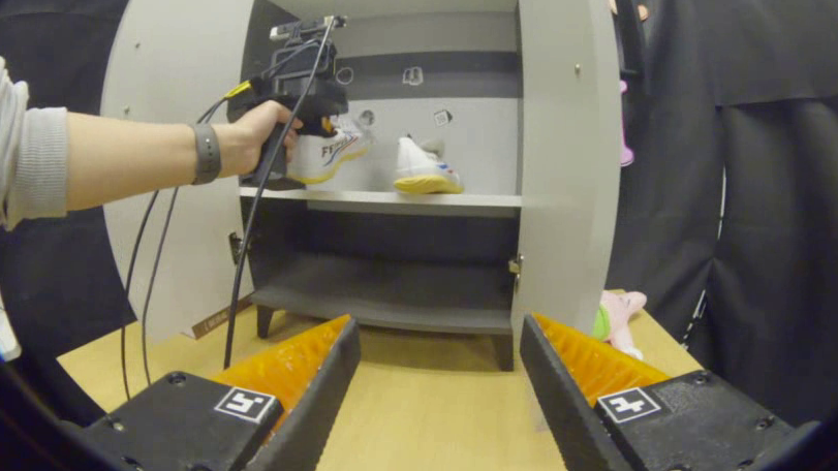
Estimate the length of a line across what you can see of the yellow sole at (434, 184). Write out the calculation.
Physical size ≈ 8.5 cm
Endpoints: (394, 184), (458, 184)
Size in the image = 458 - 394 = 64 px
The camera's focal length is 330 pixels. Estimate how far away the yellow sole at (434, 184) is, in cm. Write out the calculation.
Depth = focal length · physical size / size in the image = 330 · 8.5 / 64 = 43.8 cm
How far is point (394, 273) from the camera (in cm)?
62.8
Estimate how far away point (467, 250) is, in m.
0.704
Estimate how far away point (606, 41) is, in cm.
16.7
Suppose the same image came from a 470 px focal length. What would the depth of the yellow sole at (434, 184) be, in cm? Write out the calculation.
Depth = focal length · physical size / size in the image = 470 · 8.5 / 64 = 62.4 cm
